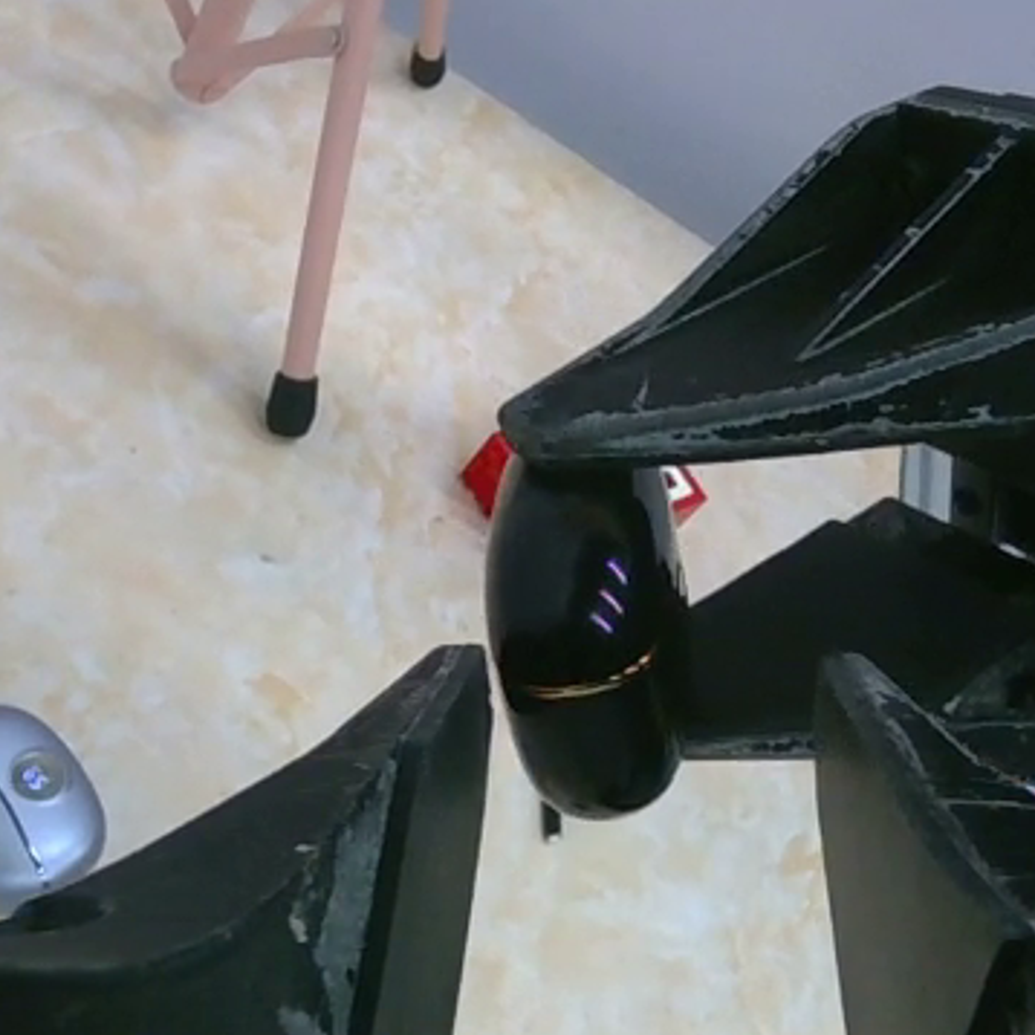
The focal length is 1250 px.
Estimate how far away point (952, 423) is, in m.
0.149
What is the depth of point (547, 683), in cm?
14.6
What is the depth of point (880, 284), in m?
0.163
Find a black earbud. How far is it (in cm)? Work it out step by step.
Pixel: (582, 559)
Edges: (586, 472), (586, 816)
Apparent size = 816 - 472 = 344 px
Physical size ≈ 4.2 cm
Depth = focal length * physical size / apparent size = 1250 * 4.2 / 344 = 15.3 cm
